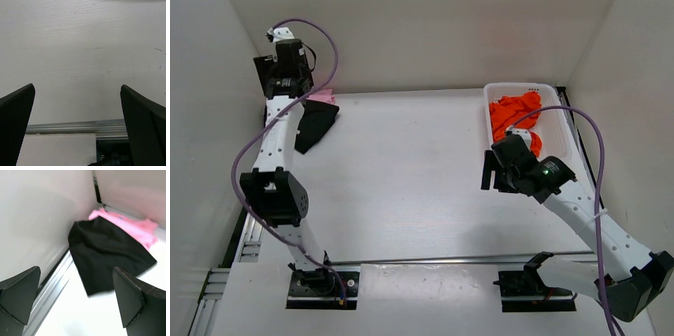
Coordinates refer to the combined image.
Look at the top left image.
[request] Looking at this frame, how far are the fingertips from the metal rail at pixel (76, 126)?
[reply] 244mm
